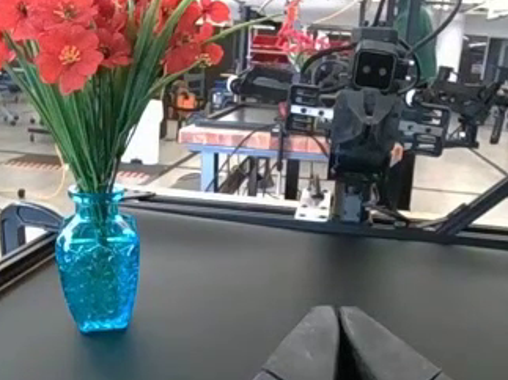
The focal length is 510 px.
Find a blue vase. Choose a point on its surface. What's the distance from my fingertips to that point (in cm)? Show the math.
Where the fingertips would meet: pixel (341, 333), depth ≈ 11.0 cm
Blue vase: pixel (96, 241), depth ≈ 43.1 cm
Ahead = object depth - fingertip depth = 43.1 - 11.0 = 32.1 cm
Right of the fingertips ≈ -17.7 cm
Down from the fingertips ≈ -2.2 cm
Distance = √(ahead² + right² + down²) = √(32.1² + (-17.7)² + (-2.2)²) = 36.7 cm
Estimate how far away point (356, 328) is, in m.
0.091
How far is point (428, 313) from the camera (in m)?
0.540
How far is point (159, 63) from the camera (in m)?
0.379
